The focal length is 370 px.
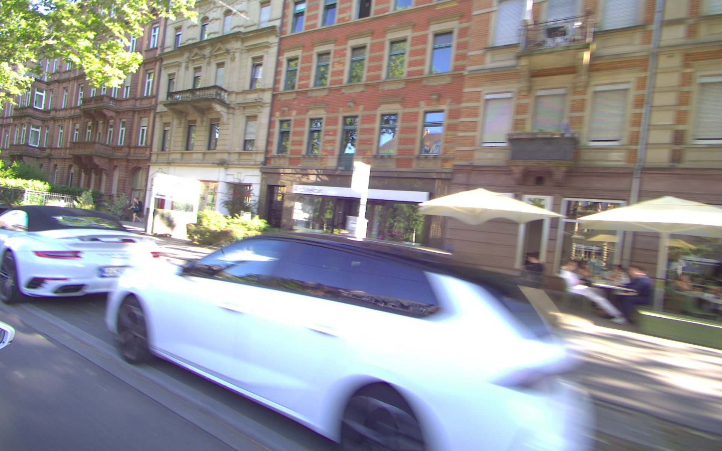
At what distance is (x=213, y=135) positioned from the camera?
25.0 m

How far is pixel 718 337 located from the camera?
6860 millimetres

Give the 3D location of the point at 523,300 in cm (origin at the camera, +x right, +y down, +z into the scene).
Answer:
(93, 37, 216)

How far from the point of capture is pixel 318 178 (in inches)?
776

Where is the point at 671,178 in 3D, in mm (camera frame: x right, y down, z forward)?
(10016, -1780, 12026)

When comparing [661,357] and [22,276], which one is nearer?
[22,276]

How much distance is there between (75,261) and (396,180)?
45.3 feet

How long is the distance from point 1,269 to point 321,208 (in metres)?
18.3

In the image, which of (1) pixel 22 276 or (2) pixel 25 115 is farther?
(2) pixel 25 115

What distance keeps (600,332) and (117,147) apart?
34792mm

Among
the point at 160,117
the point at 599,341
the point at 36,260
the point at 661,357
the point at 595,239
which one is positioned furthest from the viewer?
the point at 160,117

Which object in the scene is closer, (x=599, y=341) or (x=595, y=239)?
(x=599, y=341)

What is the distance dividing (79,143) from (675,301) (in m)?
39.1

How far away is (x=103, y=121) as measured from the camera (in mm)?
31715

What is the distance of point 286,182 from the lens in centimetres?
2088

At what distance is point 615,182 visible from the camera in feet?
42.1

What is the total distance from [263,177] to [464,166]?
12016 millimetres

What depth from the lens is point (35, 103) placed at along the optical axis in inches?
1547

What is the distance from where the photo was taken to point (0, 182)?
1093 inches

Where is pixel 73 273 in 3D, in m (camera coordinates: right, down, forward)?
(-3.75, 0.47, 4.81)

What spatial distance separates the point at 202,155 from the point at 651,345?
2489cm

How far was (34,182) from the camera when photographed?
2581cm

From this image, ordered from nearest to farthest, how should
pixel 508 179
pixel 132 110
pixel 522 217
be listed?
1. pixel 522 217
2. pixel 508 179
3. pixel 132 110
